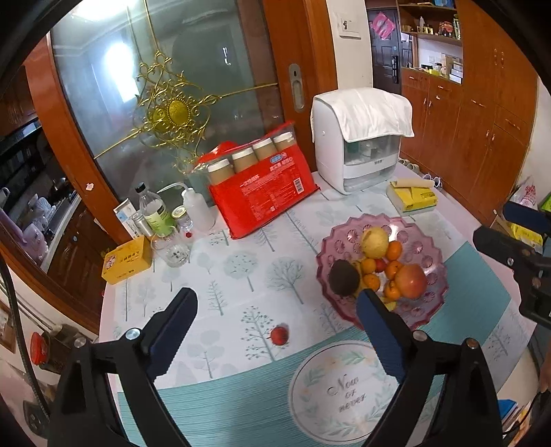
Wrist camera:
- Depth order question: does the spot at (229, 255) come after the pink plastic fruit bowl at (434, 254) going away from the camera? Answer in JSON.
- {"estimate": true}
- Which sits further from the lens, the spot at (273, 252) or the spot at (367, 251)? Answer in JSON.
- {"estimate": "spot at (273, 252)"}
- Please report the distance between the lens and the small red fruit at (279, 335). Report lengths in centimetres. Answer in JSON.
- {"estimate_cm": 34.6}
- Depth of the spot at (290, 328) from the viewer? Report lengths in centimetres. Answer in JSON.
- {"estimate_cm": 38.0}
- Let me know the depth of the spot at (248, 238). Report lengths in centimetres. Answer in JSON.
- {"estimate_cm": 55.8}
